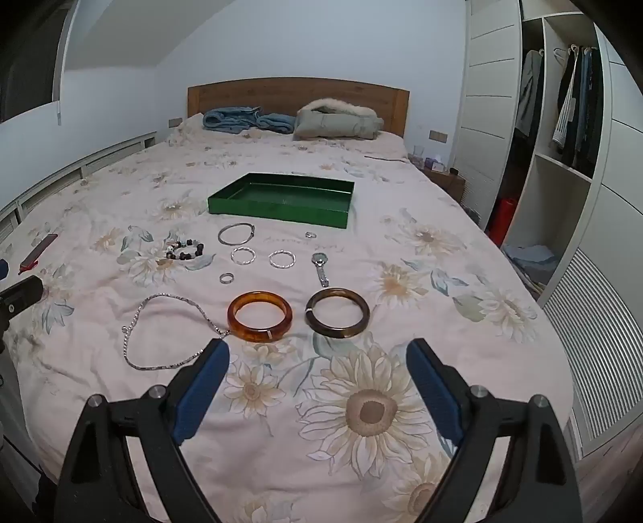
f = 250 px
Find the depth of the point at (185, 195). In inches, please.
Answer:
Roughly 22.1 inches.
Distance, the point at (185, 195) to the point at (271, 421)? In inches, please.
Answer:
Roughly 23.2 inches.
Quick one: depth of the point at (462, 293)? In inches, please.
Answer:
Roughly 12.5 inches.
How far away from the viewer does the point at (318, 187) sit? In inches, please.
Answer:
Roughly 24.7 inches.
